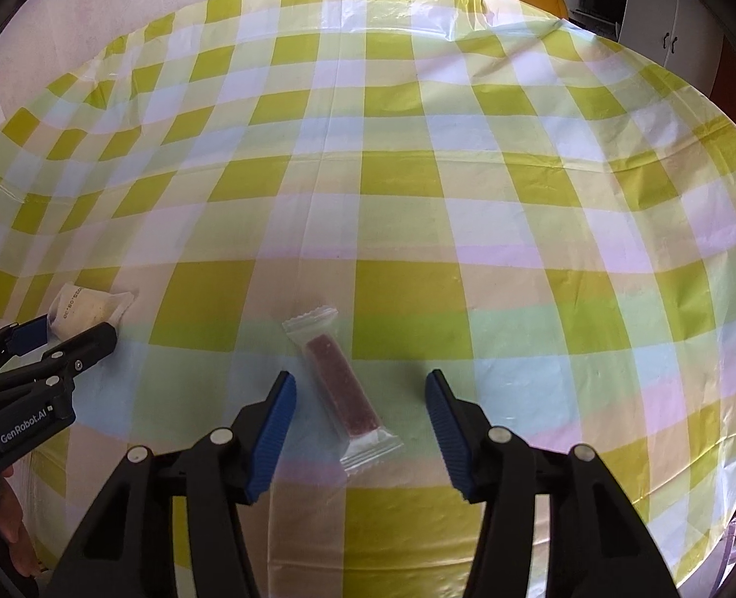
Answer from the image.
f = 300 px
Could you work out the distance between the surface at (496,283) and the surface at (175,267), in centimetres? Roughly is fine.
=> 19 cm.
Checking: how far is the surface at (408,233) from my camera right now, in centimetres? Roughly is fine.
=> 17 cm.
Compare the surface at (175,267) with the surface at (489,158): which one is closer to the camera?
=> The surface at (175,267).
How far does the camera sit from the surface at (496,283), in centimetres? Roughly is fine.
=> 15 cm.
